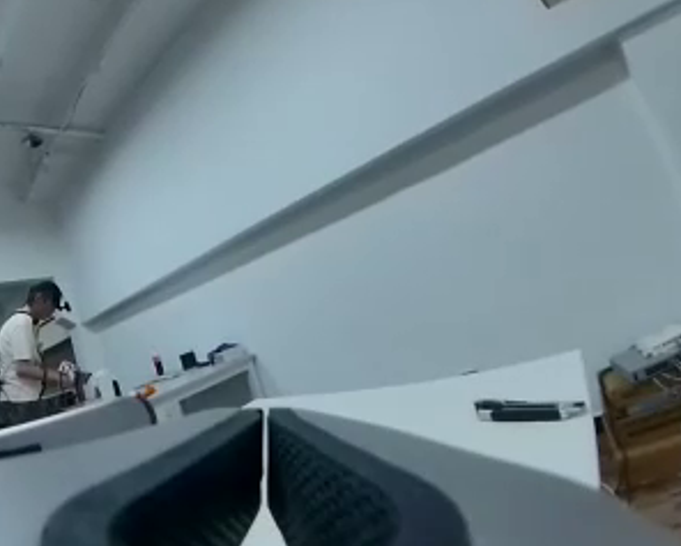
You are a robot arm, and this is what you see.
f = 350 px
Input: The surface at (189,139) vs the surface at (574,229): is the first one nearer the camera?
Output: no
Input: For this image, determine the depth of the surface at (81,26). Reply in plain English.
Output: Its depth is about 1.76 m.
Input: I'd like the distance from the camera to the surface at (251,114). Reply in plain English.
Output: I'd say 1.89 m.
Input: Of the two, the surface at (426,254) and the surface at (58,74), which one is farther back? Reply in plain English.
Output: My answer is the surface at (58,74).
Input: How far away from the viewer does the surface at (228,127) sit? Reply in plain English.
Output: It's about 1.99 m away.
